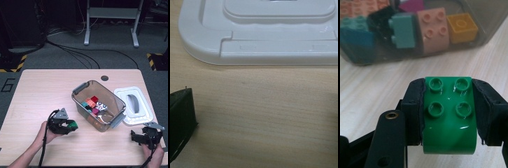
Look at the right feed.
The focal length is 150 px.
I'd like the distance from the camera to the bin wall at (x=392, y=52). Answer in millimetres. The depth is 175 mm.
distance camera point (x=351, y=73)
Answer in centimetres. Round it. About 18 cm from the camera.
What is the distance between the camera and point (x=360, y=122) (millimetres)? Roughly 155 mm.
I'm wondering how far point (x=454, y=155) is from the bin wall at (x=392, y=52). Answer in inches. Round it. Just about 5 in.
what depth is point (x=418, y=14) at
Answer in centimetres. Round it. Around 14 cm.
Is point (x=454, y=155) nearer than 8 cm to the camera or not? no
